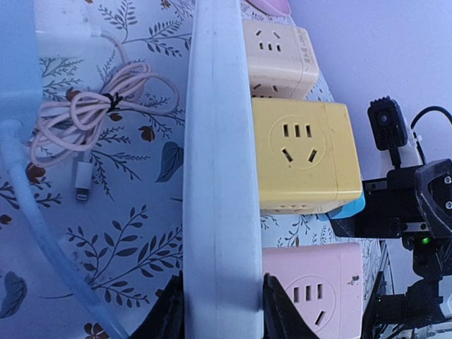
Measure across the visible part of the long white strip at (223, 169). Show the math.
Actual span ≈ 2.8 cm
Opposite edges: (184, 170), (256, 169)
Apparent span = sqrt((256 - 184)^2 + (170 - 169)^2) = 72 px
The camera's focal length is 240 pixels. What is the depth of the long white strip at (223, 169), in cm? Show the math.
Distance from the camera = focal length * actual span / apparent span = 240 * 2.8 / 72 = 9.3 cm
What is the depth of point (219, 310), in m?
0.07
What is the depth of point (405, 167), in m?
0.18
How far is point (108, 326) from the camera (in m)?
0.10
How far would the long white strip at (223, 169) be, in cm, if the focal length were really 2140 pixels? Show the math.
Distance from the camera = focal length * actual span / apparent span = 2140 * 2.8 / 72 = 83.2 cm
